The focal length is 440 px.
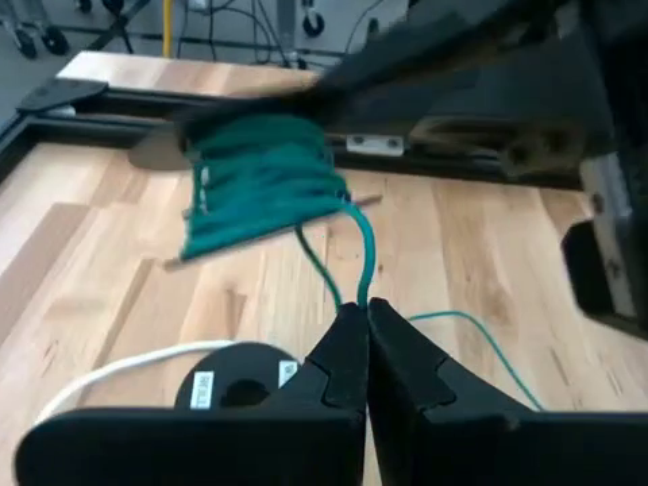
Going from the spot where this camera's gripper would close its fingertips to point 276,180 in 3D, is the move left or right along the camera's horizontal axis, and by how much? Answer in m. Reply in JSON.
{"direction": "left", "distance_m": 0.024}

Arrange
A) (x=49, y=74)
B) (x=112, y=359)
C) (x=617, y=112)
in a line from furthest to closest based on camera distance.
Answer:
(x=49, y=74) → (x=112, y=359) → (x=617, y=112)

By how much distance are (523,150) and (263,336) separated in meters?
0.19

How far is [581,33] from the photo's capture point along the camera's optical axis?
10.3cm

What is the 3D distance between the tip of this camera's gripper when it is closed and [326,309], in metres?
0.19

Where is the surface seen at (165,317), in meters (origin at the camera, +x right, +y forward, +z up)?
(-0.102, 0.281, -0.048)

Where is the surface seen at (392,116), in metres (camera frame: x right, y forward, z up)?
(0.019, 0.123, 0.035)

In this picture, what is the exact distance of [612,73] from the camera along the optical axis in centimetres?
11.1

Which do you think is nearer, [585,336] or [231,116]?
[231,116]

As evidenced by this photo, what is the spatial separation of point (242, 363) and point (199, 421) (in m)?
0.20

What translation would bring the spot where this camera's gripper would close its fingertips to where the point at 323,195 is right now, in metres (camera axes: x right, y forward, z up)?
(-0.011, 0.014, 0.034)

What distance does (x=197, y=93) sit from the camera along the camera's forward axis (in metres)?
0.47

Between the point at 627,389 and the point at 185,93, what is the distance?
43.6cm

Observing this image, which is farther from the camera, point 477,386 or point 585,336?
point 585,336

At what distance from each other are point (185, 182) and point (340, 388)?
1.112 ft

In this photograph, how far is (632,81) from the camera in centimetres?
11.2

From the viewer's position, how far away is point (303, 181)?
0.402 ft

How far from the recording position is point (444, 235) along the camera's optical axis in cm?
34.8

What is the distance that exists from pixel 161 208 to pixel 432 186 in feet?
0.76

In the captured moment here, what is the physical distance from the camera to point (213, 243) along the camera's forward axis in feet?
0.39

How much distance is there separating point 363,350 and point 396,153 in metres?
0.33

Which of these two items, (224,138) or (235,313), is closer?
(224,138)

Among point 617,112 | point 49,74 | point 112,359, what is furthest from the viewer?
point 49,74

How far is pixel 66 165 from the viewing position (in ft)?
1.24

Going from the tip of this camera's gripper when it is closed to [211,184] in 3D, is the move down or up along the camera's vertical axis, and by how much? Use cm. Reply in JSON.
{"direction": "up", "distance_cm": 3.7}

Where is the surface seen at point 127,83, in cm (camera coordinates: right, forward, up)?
(-21.5, 47.9, 17.5)

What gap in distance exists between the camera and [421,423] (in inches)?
2.36
